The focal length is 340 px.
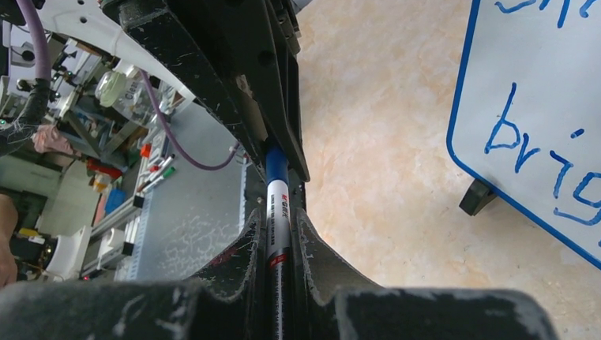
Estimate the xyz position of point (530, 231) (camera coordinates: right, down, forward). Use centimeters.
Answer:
(18.0, 4.8, 26.9)

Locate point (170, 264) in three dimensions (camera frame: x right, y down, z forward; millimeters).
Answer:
(-240, 175, 624)

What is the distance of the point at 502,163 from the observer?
0.258 metres

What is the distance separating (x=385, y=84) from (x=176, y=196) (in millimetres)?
491

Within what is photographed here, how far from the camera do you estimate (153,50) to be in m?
0.140

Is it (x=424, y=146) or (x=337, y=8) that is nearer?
(x=424, y=146)

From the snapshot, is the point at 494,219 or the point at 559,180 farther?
the point at 494,219

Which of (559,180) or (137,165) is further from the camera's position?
(137,165)

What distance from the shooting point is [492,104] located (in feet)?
0.814

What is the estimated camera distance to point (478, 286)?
0.918 ft

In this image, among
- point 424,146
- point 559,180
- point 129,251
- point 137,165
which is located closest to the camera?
point 559,180

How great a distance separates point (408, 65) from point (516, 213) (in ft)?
0.715

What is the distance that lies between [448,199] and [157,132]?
2.637 feet

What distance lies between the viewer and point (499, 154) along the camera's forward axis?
0.258m

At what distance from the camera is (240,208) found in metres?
0.541

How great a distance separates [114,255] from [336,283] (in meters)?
0.846

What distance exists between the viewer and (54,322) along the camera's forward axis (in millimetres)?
31

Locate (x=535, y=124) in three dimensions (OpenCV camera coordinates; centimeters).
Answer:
(15.2, -3.0, 22.2)

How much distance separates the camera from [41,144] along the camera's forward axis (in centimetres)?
280.6

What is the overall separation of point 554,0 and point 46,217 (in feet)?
16.993

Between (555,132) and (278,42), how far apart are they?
0.178 metres

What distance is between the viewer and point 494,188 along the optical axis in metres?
0.273

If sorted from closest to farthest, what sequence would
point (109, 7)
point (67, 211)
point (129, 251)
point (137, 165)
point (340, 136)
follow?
point (109, 7), point (340, 136), point (129, 251), point (137, 165), point (67, 211)
